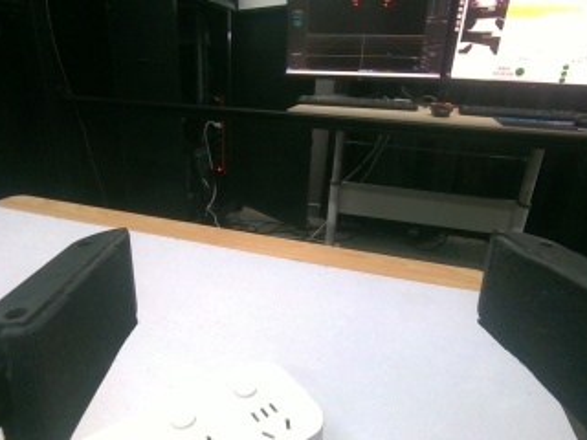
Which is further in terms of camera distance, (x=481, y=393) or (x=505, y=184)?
(x=505, y=184)

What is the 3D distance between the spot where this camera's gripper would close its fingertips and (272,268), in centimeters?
36.4

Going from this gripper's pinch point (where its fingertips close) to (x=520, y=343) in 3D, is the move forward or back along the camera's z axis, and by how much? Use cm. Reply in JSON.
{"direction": "back", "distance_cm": 2.7}

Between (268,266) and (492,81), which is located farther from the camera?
(492,81)

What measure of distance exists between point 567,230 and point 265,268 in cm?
221.6

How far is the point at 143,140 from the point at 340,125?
0.90 m

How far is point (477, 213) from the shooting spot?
1.83m

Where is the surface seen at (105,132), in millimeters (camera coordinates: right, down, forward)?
(-768, -356, 1565)

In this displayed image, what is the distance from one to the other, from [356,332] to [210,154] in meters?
2.01

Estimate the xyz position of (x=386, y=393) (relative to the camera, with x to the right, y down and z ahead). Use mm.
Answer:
(69, 130, 305)

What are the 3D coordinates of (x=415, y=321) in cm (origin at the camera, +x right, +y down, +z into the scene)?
(11.7, 9.9, 39.6)

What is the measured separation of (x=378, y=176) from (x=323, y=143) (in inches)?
13.96

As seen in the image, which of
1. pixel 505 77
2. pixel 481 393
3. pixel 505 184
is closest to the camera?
pixel 481 393

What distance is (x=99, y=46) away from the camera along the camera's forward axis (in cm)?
145.6

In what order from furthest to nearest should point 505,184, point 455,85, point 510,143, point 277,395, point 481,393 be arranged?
point 505,184 → point 455,85 → point 510,143 → point 481,393 → point 277,395

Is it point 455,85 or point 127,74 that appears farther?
point 455,85

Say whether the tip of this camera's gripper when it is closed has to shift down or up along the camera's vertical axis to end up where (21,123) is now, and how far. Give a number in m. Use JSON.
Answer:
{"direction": "up", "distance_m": 0.328}

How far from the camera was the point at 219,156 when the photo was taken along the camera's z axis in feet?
7.57

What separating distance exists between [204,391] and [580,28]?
1707mm

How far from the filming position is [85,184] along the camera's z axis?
1567 mm

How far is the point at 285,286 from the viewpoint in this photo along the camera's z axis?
0.44m

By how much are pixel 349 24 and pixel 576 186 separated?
1.41 m

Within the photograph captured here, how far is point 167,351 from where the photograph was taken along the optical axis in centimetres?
32.5

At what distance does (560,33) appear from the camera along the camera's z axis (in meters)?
1.43

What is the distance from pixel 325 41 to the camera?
1634mm

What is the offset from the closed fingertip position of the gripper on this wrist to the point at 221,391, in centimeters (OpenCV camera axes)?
(-4.7, 10.5, 14.3)

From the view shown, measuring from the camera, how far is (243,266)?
1.552 feet
